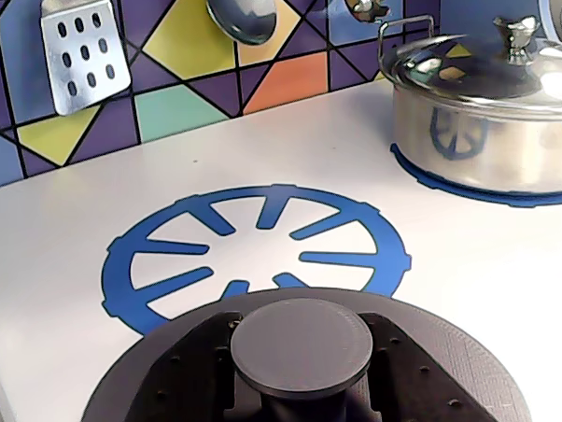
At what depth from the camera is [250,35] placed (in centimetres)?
28.6

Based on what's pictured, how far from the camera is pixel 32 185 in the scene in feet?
0.875

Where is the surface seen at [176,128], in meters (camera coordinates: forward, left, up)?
(0.312, 0.053, 0.042)

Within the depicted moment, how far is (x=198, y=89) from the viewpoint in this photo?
309 millimetres

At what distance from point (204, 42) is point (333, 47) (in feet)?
0.274

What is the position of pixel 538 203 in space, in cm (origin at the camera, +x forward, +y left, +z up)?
(23.7, -10.3, 0.3)

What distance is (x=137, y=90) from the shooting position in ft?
0.954

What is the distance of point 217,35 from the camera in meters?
0.303

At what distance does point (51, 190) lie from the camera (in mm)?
262

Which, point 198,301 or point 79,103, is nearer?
point 198,301

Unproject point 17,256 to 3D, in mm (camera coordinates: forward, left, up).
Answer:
(216, 95, -16)

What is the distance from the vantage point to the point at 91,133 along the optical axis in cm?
28.5

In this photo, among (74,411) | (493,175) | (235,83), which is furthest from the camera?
(235,83)

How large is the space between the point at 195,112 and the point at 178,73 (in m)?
0.024

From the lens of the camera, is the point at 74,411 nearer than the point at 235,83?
Yes

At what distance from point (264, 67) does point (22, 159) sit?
0.132m

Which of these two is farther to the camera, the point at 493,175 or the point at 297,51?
the point at 297,51

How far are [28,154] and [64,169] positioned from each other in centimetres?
1.8

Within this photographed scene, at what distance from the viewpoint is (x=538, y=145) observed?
228 mm

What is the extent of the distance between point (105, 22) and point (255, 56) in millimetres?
86

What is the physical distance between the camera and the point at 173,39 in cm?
29.0

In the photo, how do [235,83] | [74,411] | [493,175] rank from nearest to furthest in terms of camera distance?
[74,411]
[493,175]
[235,83]
